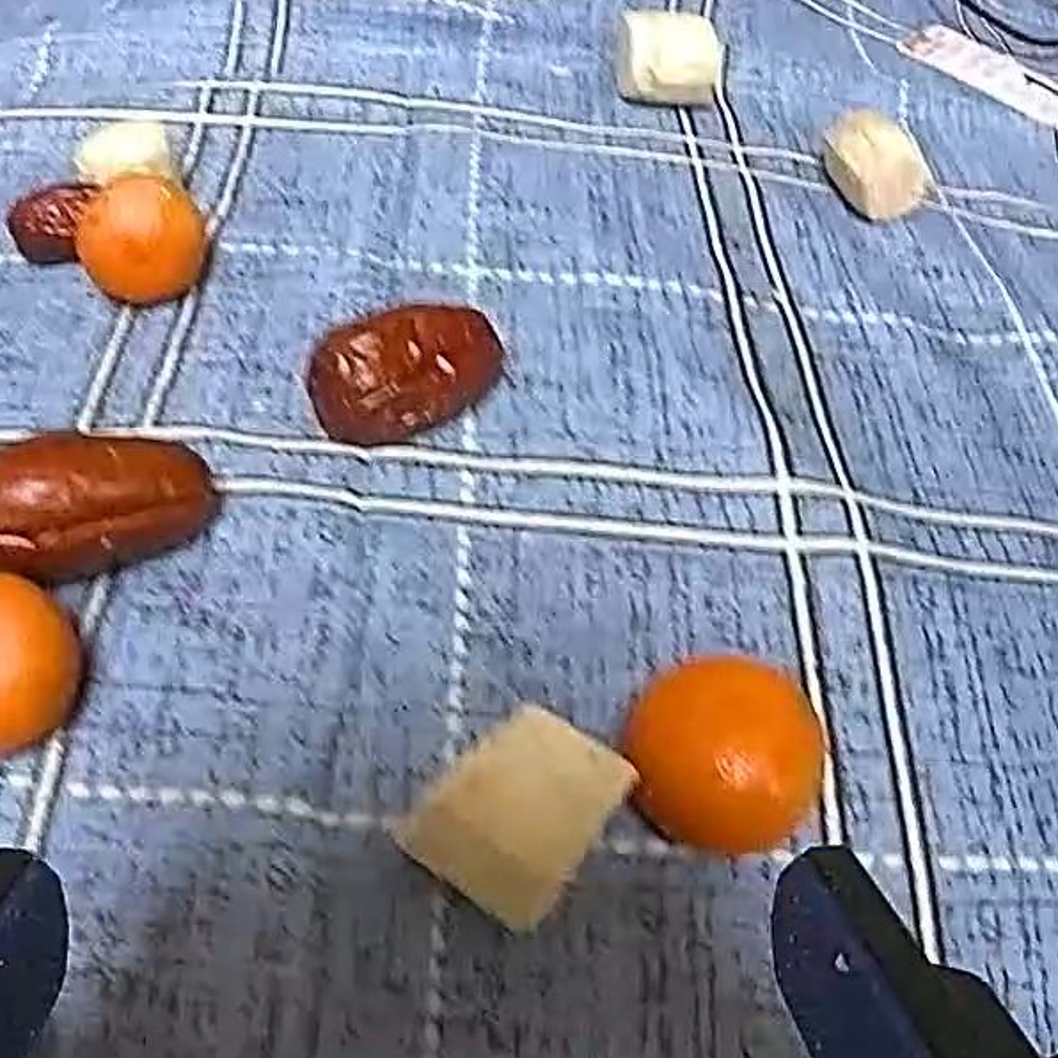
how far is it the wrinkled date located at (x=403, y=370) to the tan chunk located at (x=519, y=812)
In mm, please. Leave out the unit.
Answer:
106
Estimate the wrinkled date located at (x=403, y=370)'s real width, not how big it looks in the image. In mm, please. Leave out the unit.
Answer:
27
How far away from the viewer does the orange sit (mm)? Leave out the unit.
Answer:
165
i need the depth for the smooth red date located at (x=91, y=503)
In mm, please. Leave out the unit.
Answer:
196
